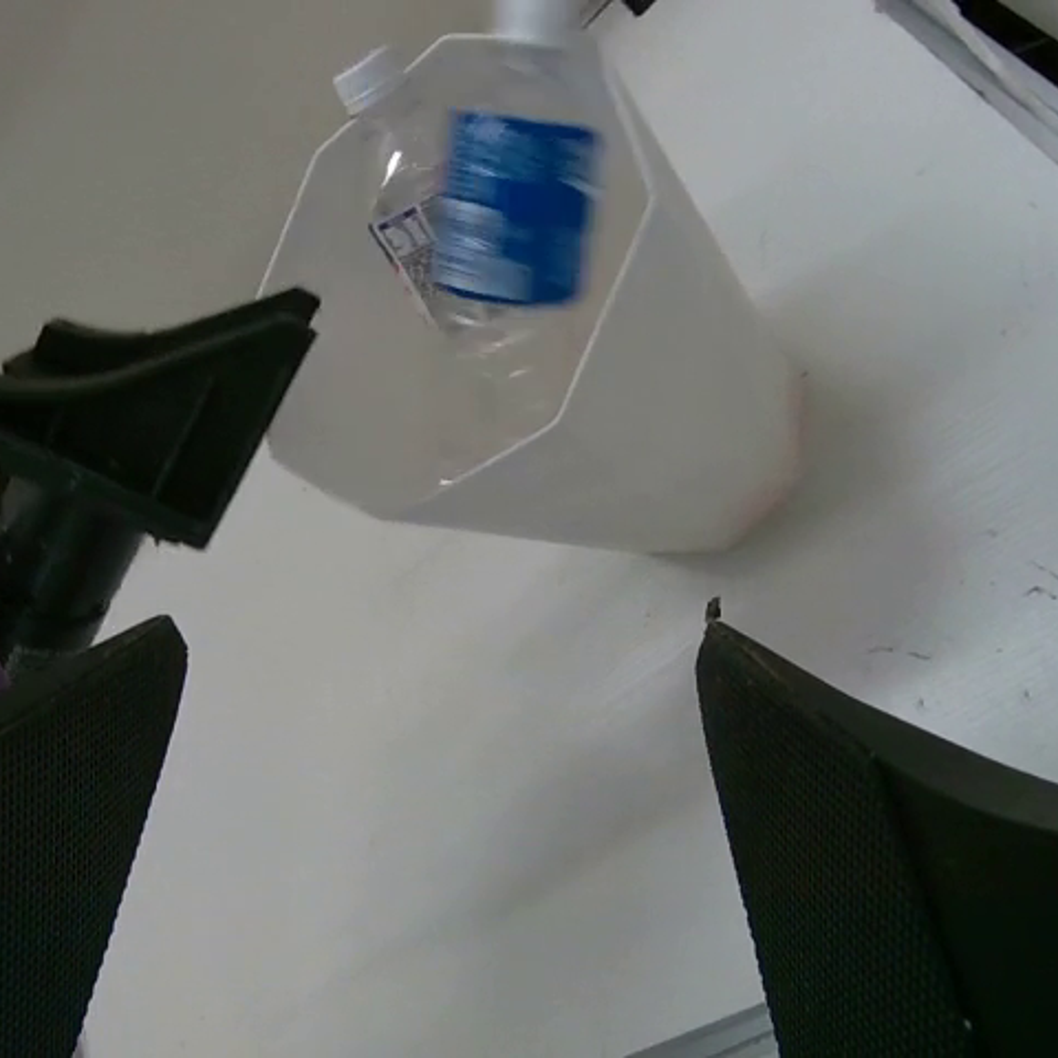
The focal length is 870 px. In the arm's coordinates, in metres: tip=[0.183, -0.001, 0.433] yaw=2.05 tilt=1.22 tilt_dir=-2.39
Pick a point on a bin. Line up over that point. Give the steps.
Bin: at (651, 441)
Where the gripper would land: (924, 720)
Gap right in the image ~ -0.057 m
Gap up in the image ~ 0.112 m
Image right, in the arm's axes = (cos(yaw), sin(yaw)) = (cos(2.05), sin(2.05)) = (-0.461, 0.887)
Image up, in the arm's axes = (-sin(yaw), cos(yaw)) = (-0.887, -0.461)
Move = gap right * image right + gap up * image up = -0.057 * (-0.461, 0.887) + 0.112 * (-0.887, -0.461) = (-0.073, -0.102) m
New position = tip + move = (0.183, -0.001) + (-0.073, -0.102) = (0.110, -0.103) m
Length of the move = sqrt((-0.073)**2 + (-0.102)**2) = 0.125 m
Lined up before the move (within 0.02 m)? 0.125 >= 0.02, so no
